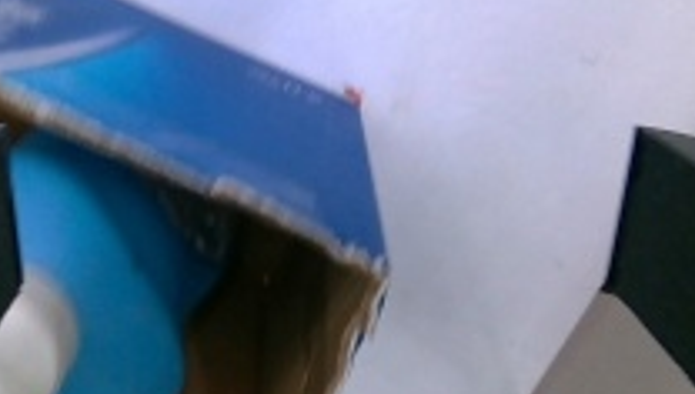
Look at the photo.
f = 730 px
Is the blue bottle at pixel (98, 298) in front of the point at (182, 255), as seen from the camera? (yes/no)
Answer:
yes
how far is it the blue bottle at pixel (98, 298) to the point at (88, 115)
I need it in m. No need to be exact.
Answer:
0.04 m
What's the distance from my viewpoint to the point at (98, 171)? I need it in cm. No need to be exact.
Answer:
17 cm
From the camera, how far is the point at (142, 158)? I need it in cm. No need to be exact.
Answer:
16 cm
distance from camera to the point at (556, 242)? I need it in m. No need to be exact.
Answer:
0.36 m
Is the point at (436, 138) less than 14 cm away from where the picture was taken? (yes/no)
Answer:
no
